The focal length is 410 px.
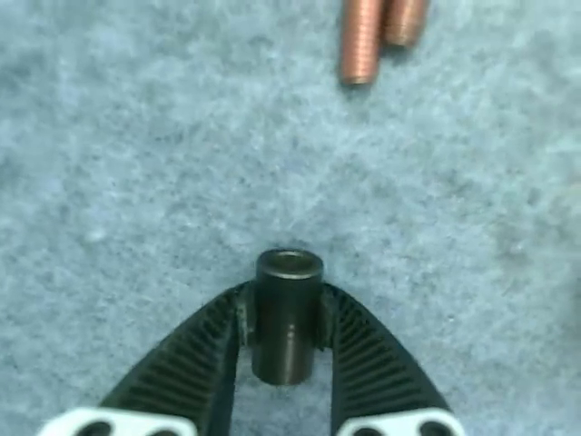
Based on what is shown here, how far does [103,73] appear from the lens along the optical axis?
3.94 inches

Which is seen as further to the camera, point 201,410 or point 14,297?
point 14,297

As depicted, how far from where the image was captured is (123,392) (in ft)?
0.263

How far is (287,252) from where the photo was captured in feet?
0.368

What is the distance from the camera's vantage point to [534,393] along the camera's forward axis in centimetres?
12.8

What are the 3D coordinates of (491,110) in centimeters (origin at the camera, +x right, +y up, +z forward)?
(4.7, 2.6, 10.0)

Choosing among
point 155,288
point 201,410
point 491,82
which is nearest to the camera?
point 201,410

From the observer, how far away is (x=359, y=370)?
89mm

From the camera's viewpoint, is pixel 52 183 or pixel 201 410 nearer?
pixel 201 410

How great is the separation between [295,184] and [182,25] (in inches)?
1.82

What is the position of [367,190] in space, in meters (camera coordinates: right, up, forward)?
(0.018, 0.007, 0.108)

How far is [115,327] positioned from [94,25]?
8.4cm

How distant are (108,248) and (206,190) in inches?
1.33

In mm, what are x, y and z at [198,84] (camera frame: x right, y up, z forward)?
(-25, 33, 100)

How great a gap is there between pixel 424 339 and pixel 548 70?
0.079 m

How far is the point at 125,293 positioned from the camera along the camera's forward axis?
4.76 inches

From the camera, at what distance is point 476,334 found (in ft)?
0.399

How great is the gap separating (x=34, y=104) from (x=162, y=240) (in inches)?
1.82

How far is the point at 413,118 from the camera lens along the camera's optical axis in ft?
0.333

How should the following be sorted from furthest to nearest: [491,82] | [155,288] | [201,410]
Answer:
1. [155,288]
2. [491,82]
3. [201,410]

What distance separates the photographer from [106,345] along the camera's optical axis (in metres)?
0.127

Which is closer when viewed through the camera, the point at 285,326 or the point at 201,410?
the point at 201,410

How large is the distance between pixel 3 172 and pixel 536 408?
17.2 centimetres
